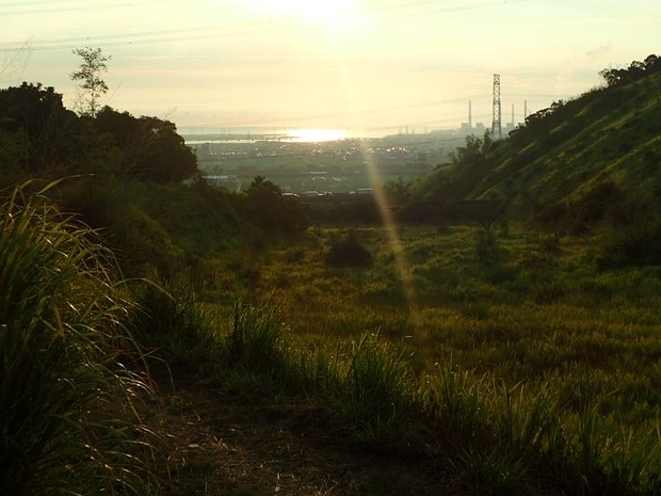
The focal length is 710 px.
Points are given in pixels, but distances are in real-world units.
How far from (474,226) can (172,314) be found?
43.5m

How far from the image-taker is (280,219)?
47.3 m

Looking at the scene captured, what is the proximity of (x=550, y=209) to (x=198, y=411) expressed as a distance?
146 feet

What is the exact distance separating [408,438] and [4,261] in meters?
3.50

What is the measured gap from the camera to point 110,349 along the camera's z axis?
4.44 meters

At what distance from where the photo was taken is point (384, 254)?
36.4 m

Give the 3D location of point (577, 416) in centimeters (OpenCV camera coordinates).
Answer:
(225, 154, 642)

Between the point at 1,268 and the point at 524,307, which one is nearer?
the point at 1,268

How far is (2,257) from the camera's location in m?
3.25

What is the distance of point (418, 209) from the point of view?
186ft

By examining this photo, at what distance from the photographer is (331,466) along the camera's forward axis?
5494mm

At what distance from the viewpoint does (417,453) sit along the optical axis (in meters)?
5.53

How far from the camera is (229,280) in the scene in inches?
1035

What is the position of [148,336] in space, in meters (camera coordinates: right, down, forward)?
(-2.06, 1.00, 8.58)

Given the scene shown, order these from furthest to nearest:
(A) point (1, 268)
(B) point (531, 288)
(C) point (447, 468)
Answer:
1. (B) point (531, 288)
2. (C) point (447, 468)
3. (A) point (1, 268)

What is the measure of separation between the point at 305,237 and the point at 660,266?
2616cm

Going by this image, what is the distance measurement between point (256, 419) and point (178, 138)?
44436 mm

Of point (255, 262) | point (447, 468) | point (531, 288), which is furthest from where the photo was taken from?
point (255, 262)

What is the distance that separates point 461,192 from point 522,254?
156 ft

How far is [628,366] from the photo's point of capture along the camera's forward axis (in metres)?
12.2

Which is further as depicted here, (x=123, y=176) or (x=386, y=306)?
(x=123, y=176)

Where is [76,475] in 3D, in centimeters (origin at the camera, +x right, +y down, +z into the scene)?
(-110, 99, 338)

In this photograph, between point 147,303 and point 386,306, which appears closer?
point 147,303
